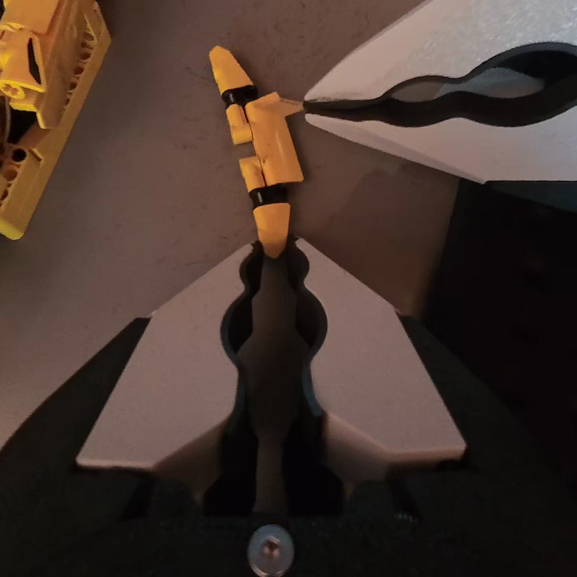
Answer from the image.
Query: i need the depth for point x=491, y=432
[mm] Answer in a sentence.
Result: The camera sees point x=491, y=432 at a depth of 70 mm.
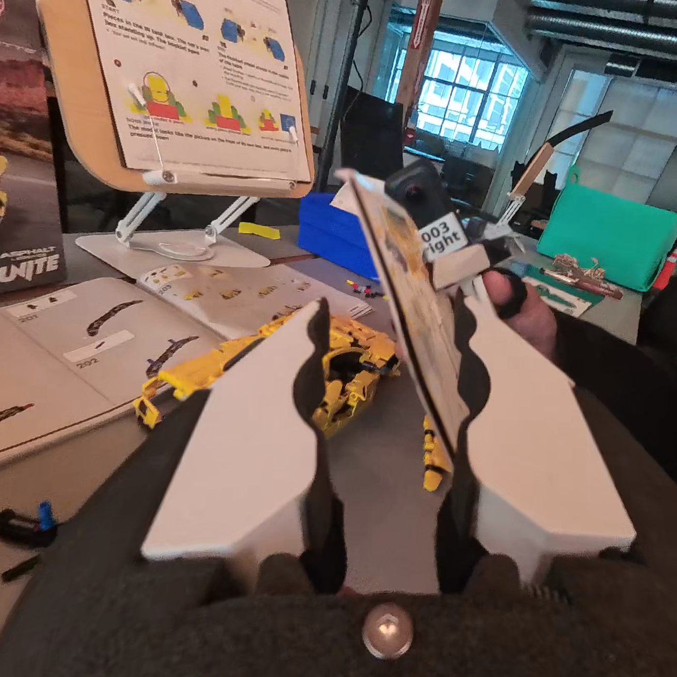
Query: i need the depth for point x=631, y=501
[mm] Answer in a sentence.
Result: The camera sees point x=631, y=501 at a depth of 62 mm.
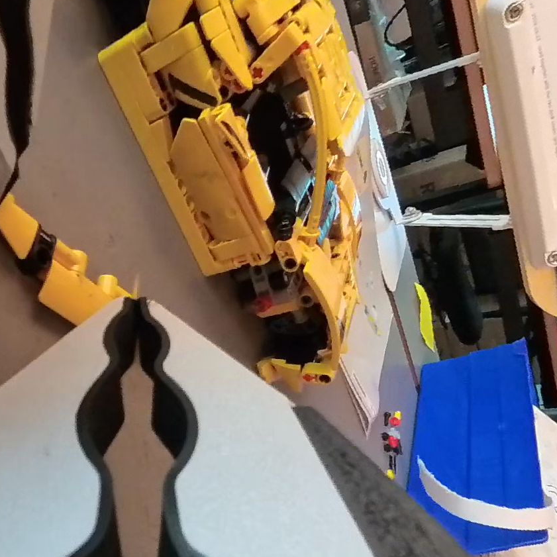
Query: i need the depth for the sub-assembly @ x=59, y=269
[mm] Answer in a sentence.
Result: The camera sees the sub-assembly @ x=59, y=269 at a depth of 152 mm.
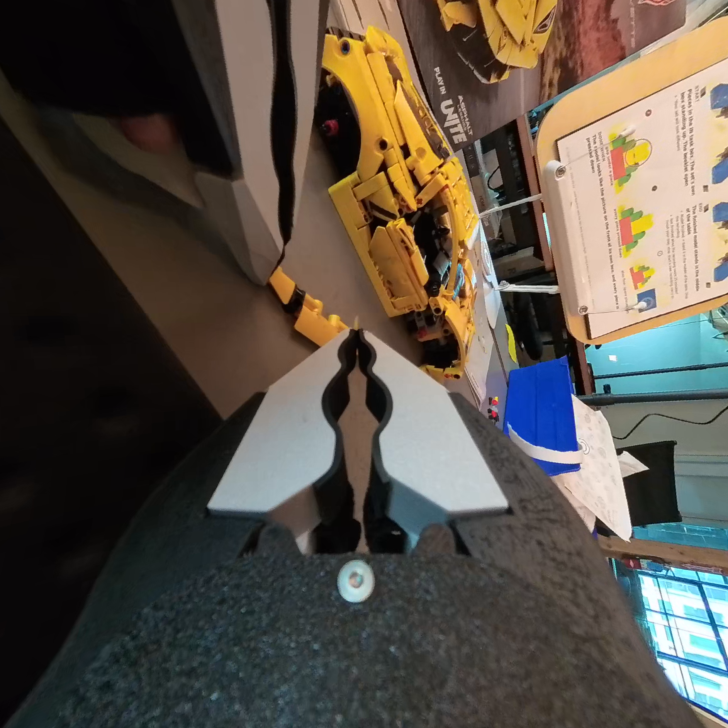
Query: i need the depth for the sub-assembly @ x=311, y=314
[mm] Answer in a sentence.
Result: The camera sees the sub-assembly @ x=311, y=314 at a depth of 165 mm.
